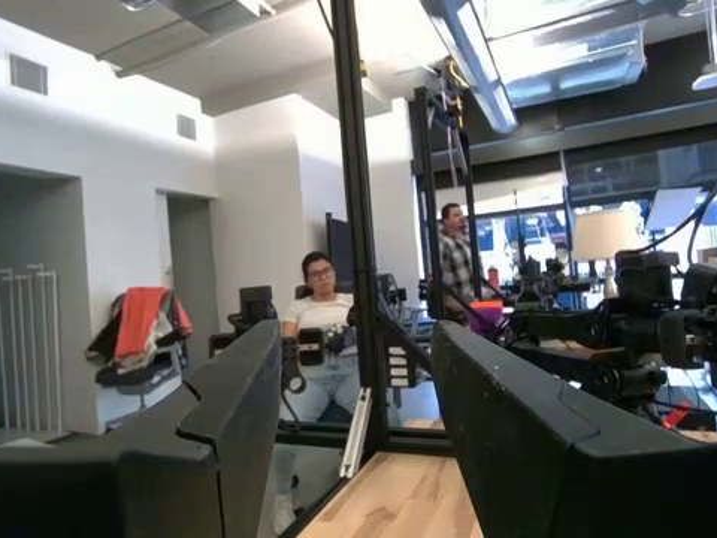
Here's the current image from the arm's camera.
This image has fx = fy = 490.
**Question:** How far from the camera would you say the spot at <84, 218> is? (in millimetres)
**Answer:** Roughly 3831 millimetres.

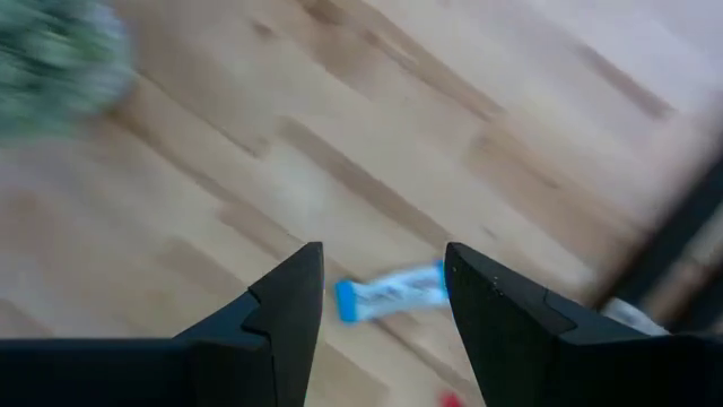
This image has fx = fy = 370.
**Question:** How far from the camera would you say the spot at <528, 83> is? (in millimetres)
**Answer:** Roughly 280 millimetres.

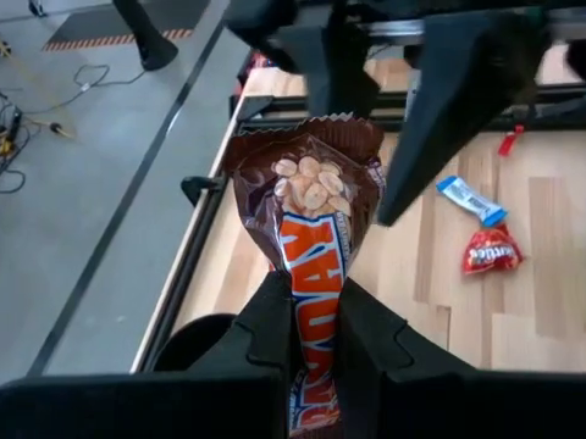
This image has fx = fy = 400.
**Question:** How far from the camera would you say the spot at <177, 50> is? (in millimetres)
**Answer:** Roughly 2613 millimetres.

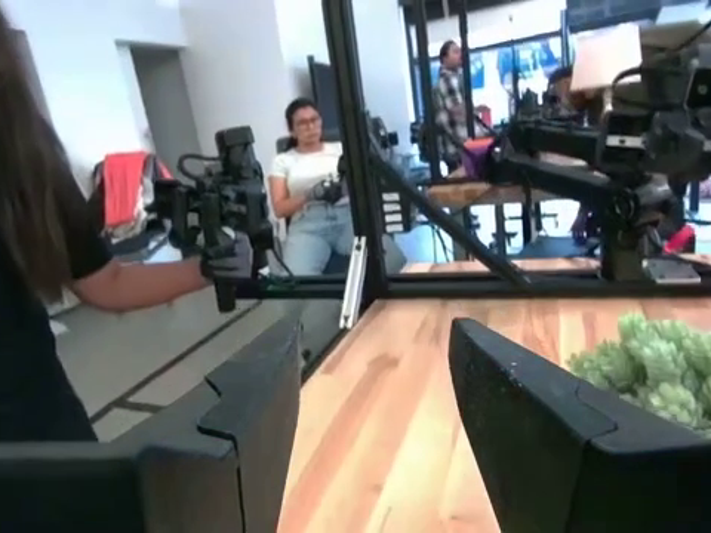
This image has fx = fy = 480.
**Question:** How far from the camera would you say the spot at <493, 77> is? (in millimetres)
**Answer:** Roughly 4387 millimetres.

